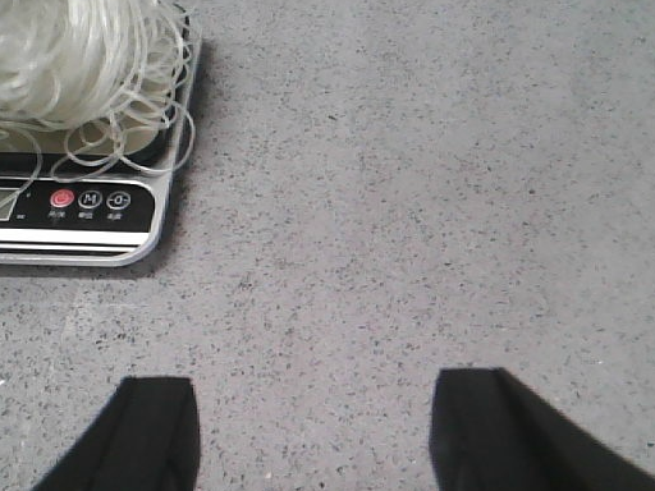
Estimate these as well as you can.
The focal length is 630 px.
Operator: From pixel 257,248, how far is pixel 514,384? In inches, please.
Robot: 9.6 in
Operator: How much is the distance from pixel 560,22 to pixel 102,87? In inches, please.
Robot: 12.9 in
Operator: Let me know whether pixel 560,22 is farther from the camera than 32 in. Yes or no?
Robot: No
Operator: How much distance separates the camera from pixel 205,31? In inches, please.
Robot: 17.8 in
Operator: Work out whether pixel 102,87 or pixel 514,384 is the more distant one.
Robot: Pixel 102,87
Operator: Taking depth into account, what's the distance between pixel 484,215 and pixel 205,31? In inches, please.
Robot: 9.5 in
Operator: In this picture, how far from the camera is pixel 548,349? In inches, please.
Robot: 12.0 in
